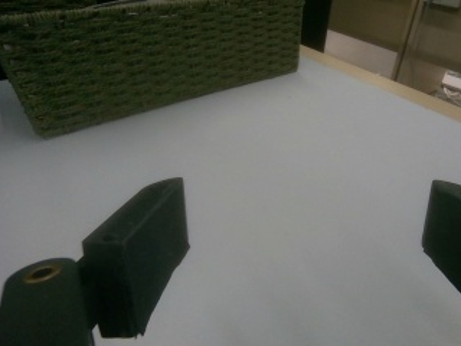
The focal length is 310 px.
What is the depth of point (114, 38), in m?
0.331
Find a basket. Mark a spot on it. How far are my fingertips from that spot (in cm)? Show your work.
Where the fingertips would meet: at (301, 191), depth ≈ 11.2 cm
Basket: at (101, 64), depth ≈ 33.5 cm
Forward = object depth - fingertip depth = 33.5 - 11.2 = 22.3 cm
Right of the fingertips ≈ -19.7 cm
Down from the fingertips ≈ -12.4 cm
Distance = sqrt(forward^2 + right^2 + down^2) = sqrt(22.3^2 + (-19.7)^2 + (-12.4)^2) = 32.2 cm
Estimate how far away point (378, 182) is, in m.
0.303
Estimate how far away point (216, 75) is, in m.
0.431
